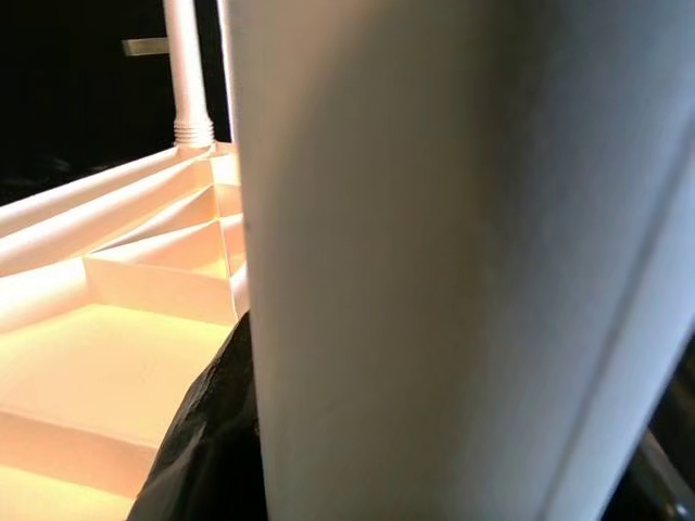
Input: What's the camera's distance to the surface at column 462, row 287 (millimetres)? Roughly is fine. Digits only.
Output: 51
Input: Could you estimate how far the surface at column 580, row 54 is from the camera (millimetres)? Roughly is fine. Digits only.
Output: 43
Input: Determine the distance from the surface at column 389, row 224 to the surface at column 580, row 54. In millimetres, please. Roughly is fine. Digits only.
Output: 25
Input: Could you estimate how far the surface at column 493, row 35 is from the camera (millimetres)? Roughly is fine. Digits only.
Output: 42
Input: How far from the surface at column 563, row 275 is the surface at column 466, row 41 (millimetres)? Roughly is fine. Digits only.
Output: 28
